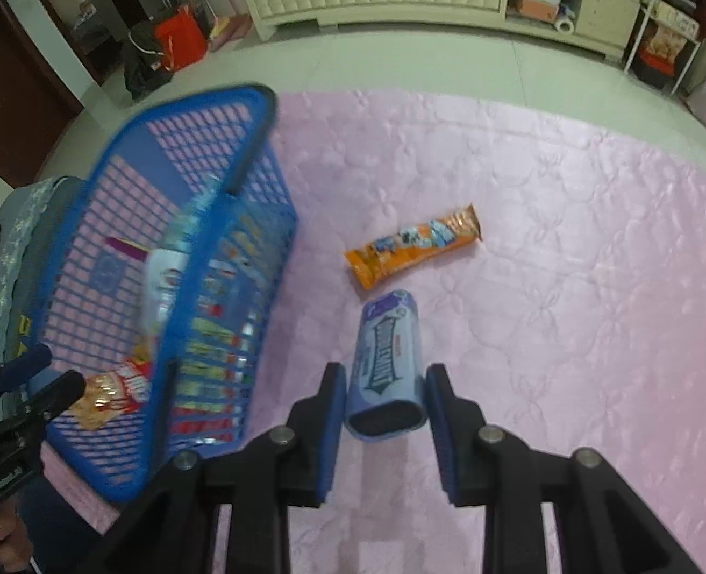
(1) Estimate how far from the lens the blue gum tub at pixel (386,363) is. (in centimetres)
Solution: 11.3 cm
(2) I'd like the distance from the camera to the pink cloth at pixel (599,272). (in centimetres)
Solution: 22.2 cm
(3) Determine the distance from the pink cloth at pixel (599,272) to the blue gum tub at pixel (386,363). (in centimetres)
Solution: 22.7 cm
